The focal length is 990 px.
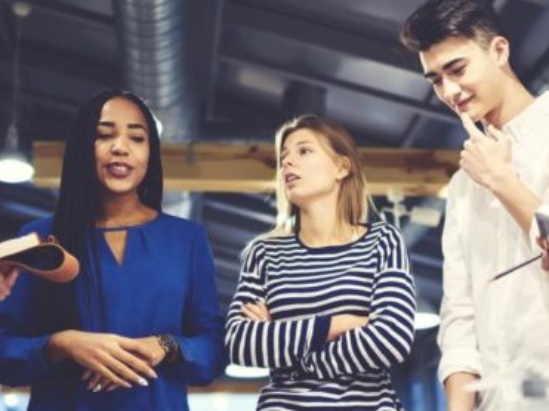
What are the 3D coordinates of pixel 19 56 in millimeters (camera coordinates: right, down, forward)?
(-1879, -1098, 7306)

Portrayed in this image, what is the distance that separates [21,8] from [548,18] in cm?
323

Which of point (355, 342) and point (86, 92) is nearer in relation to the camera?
point (355, 342)

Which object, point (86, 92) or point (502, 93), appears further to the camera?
point (86, 92)

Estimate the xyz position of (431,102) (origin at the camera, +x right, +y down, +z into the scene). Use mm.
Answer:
(1019, -669, 6527)

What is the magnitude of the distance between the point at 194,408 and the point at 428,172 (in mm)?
5896

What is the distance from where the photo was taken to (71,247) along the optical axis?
80.6 inches

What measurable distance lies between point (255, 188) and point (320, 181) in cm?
409

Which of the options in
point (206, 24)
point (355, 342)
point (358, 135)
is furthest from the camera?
point (358, 135)

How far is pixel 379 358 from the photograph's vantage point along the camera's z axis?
1.95 meters

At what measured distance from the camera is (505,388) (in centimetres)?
185

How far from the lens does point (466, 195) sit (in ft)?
7.18

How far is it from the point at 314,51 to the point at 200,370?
14.8ft

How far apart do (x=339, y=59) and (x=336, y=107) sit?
0.93m

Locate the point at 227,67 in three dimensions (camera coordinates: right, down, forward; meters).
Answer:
(-0.33, -0.98, 7.03)

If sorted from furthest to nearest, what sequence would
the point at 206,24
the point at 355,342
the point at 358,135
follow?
the point at 358,135 → the point at 206,24 → the point at 355,342

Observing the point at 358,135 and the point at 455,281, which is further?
the point at 358,135

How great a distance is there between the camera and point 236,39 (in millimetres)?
6456

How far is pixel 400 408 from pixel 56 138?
7636 mm

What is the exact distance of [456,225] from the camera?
7.19 ft

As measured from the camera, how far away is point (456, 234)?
2.18 metres

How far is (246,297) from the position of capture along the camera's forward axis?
2.12m

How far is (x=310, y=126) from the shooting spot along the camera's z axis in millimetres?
2358
